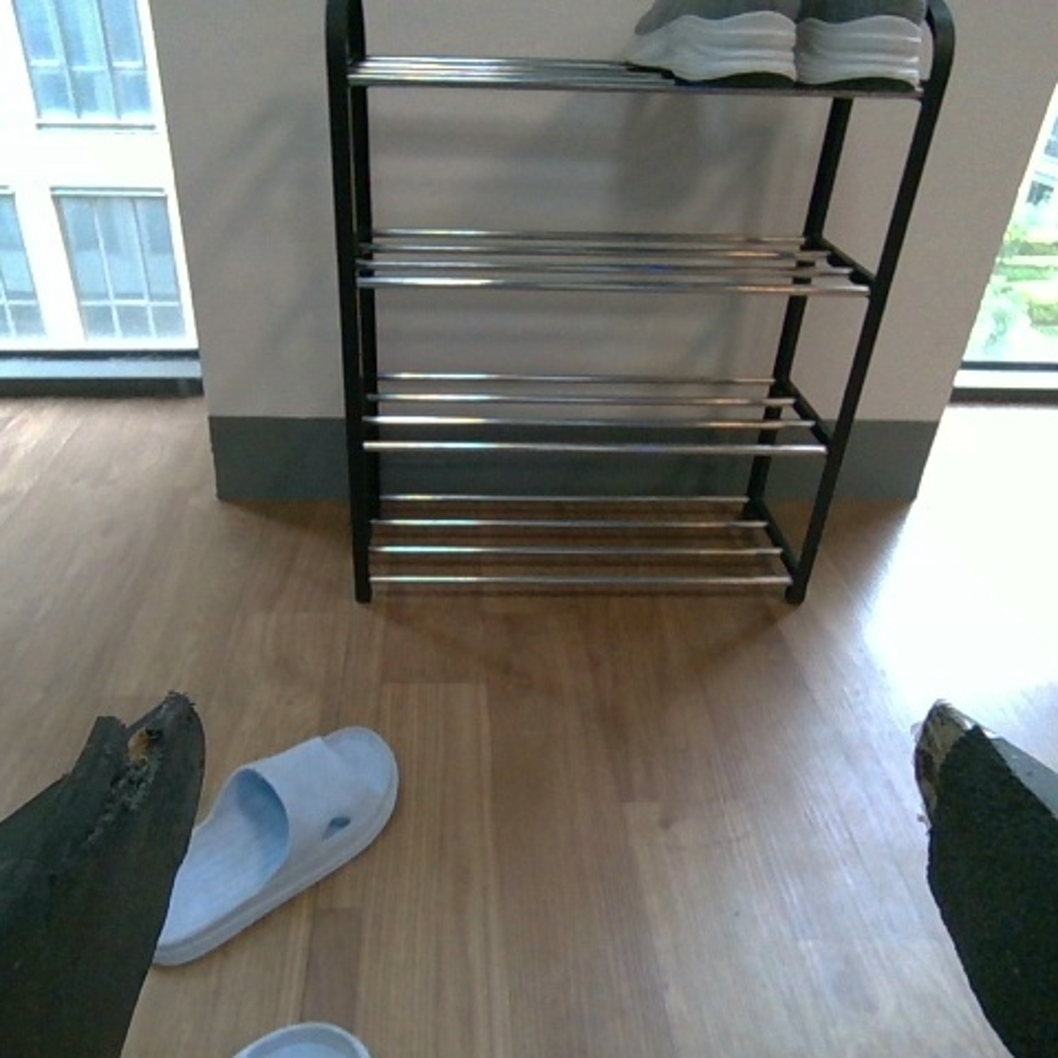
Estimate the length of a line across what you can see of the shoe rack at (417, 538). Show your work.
True span ≈ 50.9 cm
Edge pixels: (340, 300), (887, 300)
Span in the image = 887 − 340 = 547 px
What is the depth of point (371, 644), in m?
0.904
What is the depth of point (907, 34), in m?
0.629
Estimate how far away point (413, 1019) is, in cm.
58.9
